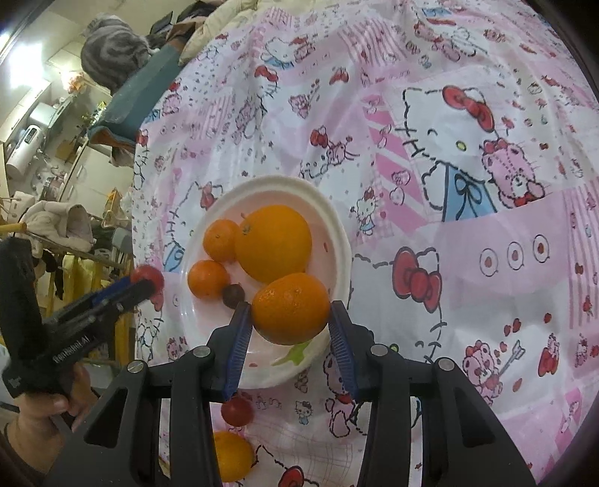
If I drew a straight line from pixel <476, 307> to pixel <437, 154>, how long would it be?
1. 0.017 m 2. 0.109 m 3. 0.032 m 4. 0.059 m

2.

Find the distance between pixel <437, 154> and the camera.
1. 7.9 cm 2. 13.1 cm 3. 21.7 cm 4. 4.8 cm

2.

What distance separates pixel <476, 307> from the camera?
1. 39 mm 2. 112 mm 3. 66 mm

2.

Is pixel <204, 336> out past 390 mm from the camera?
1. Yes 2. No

2.

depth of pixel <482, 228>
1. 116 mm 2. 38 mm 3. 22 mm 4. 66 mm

1.

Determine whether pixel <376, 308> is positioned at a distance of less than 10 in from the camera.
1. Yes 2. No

1.

